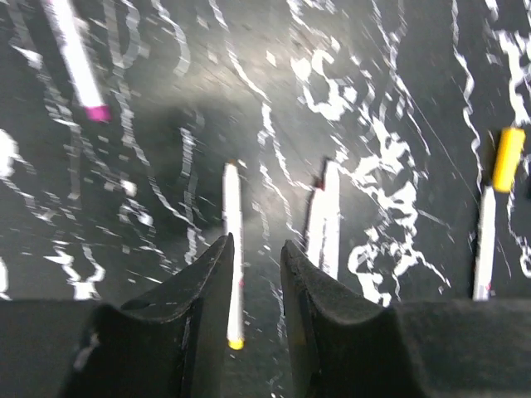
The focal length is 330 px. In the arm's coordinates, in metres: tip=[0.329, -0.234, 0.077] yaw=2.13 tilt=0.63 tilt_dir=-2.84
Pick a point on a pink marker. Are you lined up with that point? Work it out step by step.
Pink marker: at (89, 101)
Where the gripper would land if it went straight down: (240, 208)
Error right in the image ≈ -0.081 m
Error up in the image ≈ 0.063 m
Image right, in the arm's axes = (cos(yaw), sin(yaw)) = (cos(2.13), sin(2.13)) = (-0.531, 0.848)
Image up, in the arm's axes = (-sin(yaw), cos(yaw)) = (-0.848, -0.531)
Move = error right × image right + error up × image up = -0.081 × (-0.531, 0.848) + 0.063 × (-0.848, -0.531) = (-0.010, -0.102) m
Target = tip + move = (0.329, -0.234) + (-0.010, -0.102) = (0.319, -0.336) m
Length of the move = √((-0.010)² + (-0.102)²) = 0.102 m
Lined up (within 0.02 m)? 0.102 ≥ 0.02, so no
